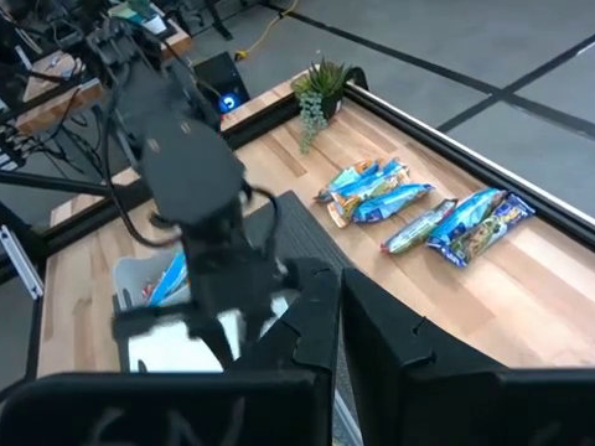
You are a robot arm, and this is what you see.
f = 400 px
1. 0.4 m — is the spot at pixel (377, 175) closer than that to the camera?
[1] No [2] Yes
1
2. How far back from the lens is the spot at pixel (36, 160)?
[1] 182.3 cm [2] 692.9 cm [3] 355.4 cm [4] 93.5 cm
1
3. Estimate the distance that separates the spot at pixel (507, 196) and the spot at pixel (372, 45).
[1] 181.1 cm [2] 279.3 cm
2
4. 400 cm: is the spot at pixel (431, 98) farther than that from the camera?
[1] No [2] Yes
1
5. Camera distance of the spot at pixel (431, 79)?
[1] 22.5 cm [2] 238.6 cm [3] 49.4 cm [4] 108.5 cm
2
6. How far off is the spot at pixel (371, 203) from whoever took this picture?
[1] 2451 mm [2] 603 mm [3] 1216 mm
2
